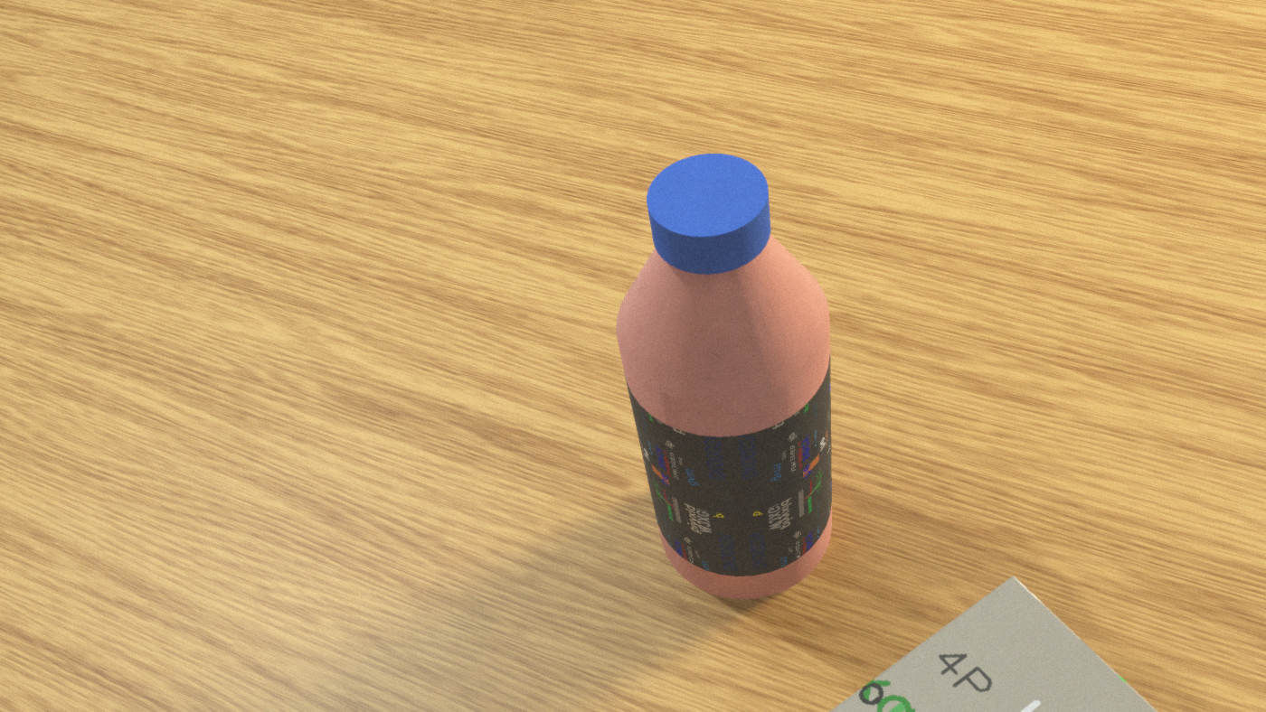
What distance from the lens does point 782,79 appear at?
1.833 ft

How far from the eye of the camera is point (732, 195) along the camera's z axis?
0.950 feet

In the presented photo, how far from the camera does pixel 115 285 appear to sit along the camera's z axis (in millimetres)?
528

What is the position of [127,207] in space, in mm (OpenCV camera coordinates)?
(-240, -71, 563)

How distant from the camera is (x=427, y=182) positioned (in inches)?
21.45

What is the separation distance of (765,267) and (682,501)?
0.086m

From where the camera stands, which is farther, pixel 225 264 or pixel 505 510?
pixel 225 264

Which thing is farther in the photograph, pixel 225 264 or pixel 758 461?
pixel 225 264

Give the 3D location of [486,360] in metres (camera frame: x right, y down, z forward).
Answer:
(-0.058, 0.002, 0.469)

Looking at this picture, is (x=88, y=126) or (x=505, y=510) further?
(x=88, y=126)

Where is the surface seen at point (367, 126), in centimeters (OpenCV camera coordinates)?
(-12.9, -11.2, 57.8)

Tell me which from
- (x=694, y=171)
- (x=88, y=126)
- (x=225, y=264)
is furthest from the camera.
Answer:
(x=88, y=126)

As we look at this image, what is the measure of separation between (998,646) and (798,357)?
0.282ft

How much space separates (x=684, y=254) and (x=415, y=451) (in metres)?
0.192

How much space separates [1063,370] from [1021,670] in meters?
0.180

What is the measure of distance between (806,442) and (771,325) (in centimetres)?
4.7

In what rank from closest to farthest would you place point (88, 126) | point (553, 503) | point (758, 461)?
point (758, 461), point (553, 503), point (88, 126)

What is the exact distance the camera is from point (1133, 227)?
0.469 metres

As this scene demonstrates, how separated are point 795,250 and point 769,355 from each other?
0.188m

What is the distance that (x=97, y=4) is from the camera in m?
0.688

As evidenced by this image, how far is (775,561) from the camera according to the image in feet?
1.218

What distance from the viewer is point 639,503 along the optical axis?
416mm

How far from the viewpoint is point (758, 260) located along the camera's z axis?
0.298 meters
